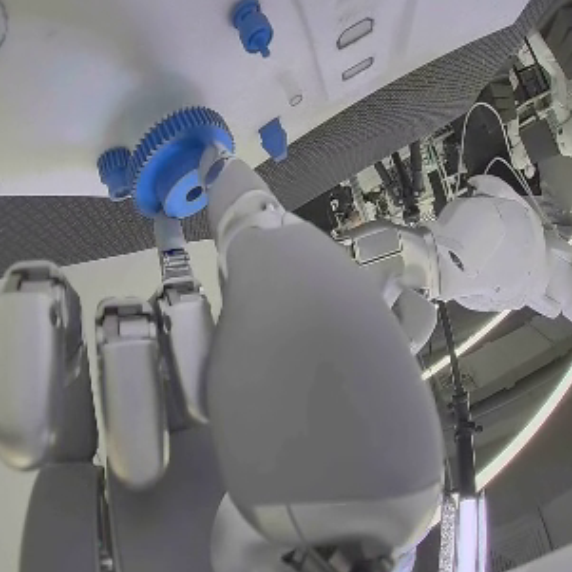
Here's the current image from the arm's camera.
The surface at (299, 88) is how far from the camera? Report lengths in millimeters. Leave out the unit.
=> 158
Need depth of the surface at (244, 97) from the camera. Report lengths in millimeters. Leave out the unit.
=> 141
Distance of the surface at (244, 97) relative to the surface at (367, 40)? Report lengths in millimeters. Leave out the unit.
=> 85
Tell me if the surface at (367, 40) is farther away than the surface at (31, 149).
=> yes
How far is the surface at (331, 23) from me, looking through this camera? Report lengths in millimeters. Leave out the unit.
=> 108
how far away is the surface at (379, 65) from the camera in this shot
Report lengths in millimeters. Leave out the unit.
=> 161
